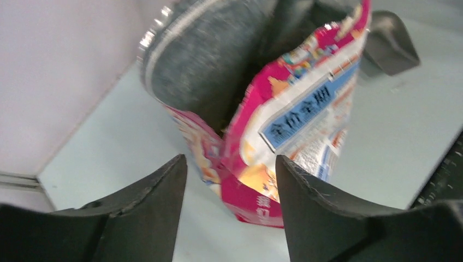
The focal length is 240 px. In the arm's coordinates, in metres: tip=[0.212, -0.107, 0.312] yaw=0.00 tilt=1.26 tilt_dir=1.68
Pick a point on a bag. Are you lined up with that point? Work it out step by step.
Bag: pixel (229, 164)
Spot straight below the gripper: (260, 181)
Gap right in the picture ≈ -0.018 m
Gap up in the picture ≈ 0.010 m
Picture right, in the arm's axes = (cos(yaw), sin(yaw)) = (cos(0.00), sin(0.00)) = (1.000, 0.000)
Picture up, in the arm's axes = (-sin(yaw), cos(yaw)) = (0.000, 1.000)
Move = gap right × picture right + gap up × picture up = -0.018 × (1.000, 0.000) + 0.010 × (0.000, 1.000) = (-0.018, 0.010) m
Goal = tip + move = (0.212, -0.107) + (-0.018, 0.010) = (0.194, -0.097) m
Distance to move = √((-0.018)² + 0.010²) = 0.021 m
Lined up (within 0.02 m)? 0.021 ≥ 0.02, so no
